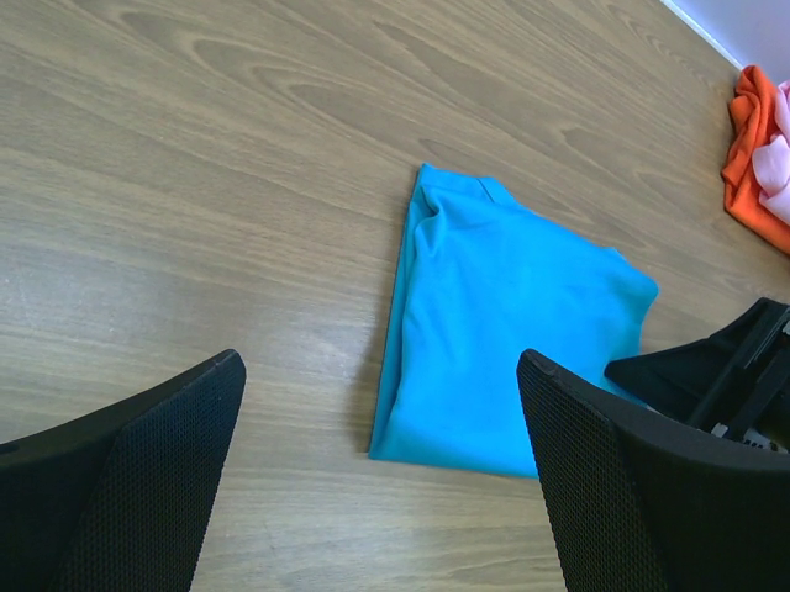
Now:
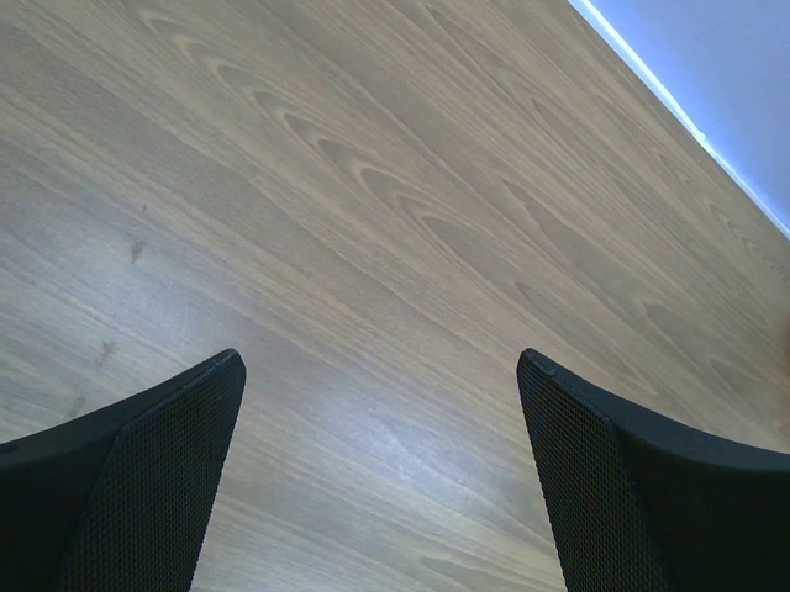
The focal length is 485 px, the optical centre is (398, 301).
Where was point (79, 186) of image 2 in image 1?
out of view
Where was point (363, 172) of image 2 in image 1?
[195, 45]
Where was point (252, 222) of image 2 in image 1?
[68, 142]
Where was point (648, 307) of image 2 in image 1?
[567, 134]
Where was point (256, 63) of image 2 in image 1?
out of view
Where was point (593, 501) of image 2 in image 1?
on the gripper
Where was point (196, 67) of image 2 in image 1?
out of view
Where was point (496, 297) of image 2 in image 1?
[401, 162]
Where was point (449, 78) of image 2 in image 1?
out of view
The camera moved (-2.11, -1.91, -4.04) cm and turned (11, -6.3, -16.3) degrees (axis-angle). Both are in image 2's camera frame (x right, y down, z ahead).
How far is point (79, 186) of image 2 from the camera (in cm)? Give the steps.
Same point in image 1: out of view, so can't triangulate
Depth by eye ≈ 26.2 cm
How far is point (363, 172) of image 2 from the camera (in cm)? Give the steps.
Same point in image 1: (195, 45)
Lens distortion: small
With the camera's turn undone = (195, 45) rotated by (-11, 6.3, 16.3) degrees = (326, 126)
Disparity in y = 126 - 172 = -46 px
Pixels from centre = 126 - 301 = -175 px
Depth = (focal length · move down - pixels from centre · move ahead) / disparity = (485 · (-1.91) - (-175) · (-4.04)) / (-46) = (-926.35 - 707) / (-46) = -1633.35 / (-46) = 35.5 cm
